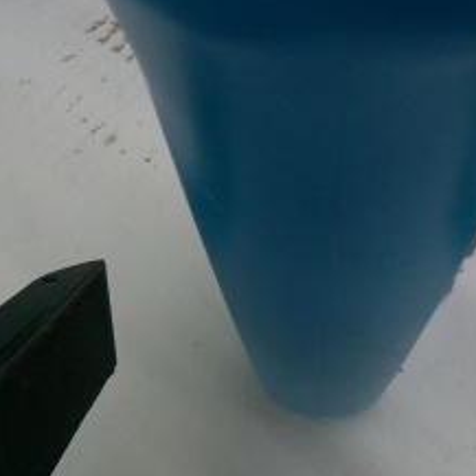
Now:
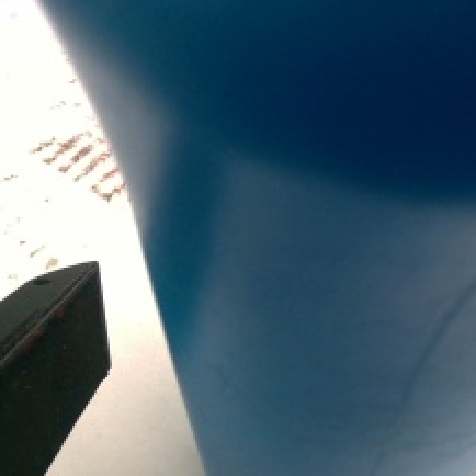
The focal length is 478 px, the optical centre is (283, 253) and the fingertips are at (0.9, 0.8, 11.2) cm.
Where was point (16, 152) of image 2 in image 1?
[73, 32]
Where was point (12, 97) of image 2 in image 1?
out of view
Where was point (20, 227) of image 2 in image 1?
[82, 104]
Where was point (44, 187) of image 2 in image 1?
[101, 66]
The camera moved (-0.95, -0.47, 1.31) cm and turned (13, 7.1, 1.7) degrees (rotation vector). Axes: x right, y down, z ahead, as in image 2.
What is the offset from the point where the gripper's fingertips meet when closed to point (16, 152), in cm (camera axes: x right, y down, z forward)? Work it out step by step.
In image 1: (73, 32)
Lens distortion: small
Corrected for the turn = (73, 32) rotated by (-13, -7.1, -1.7) degrees = (12, 151)
Shift in x = 12 - 16 = -4 px, too small to triangulate
Estimated depth ≈ 24.5 cm
Right of the camera = (x - centre x) * depth / focal length = (16 - 283) * 24.5 / 478 = -13.7 cm
Down from the camera = (y - centre y) * depth / focal length = (152 - 253) * 24.5 / 478 = -5.2 cm
Offset = (right, down, depth) - fingertips = (-13.7, -5.2, 24.5) - (0.9, 0.8, 11.2) = (-14.6, -6.0, 13.3) cm
Between the fingers? no
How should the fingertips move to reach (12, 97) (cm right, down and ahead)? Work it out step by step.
In image 1: out of view, so can't triangulate
Estimated depth ≈ 27.6 cm
Right of the camera ≈ -15.8 cm
Down from the camera ≈ -9.1 cm
Offset = (right, down, depth) - fingertips = (-15.8, -9.1, 27.6) - (0.9, 0.8, 11.2) = (-16.7, -9.9, 16.4) cm
Between the fingers? no
